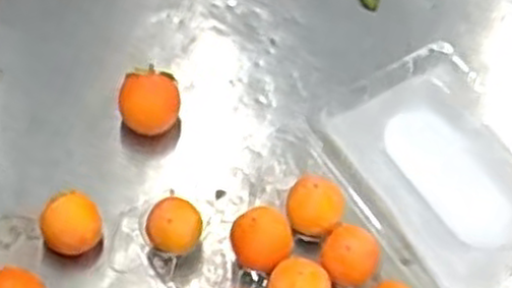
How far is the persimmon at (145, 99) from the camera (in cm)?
59.8
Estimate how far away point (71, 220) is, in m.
0.530
